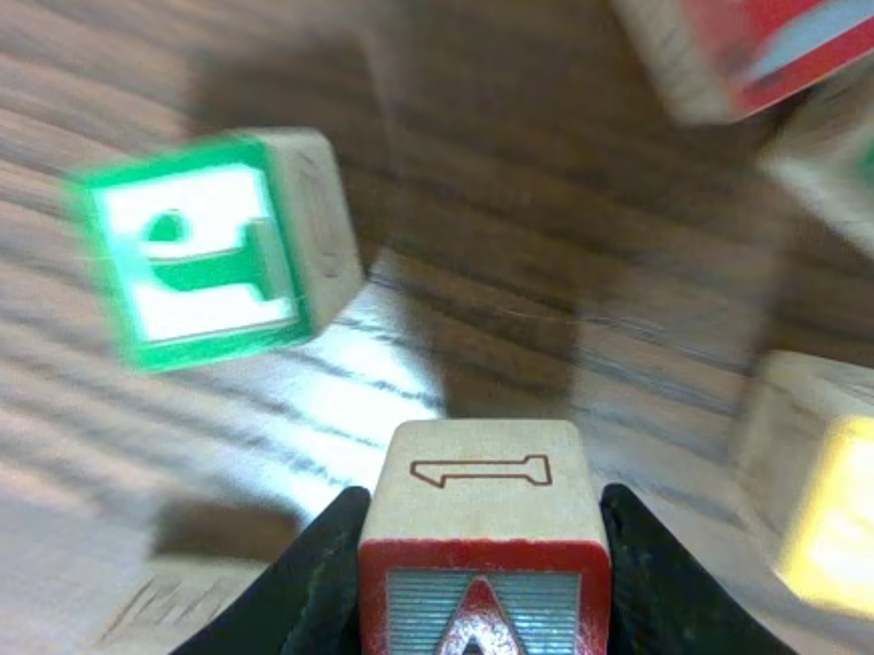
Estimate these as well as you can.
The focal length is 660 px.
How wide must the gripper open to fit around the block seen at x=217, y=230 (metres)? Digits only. 0.039
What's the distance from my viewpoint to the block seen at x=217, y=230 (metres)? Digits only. 0.091
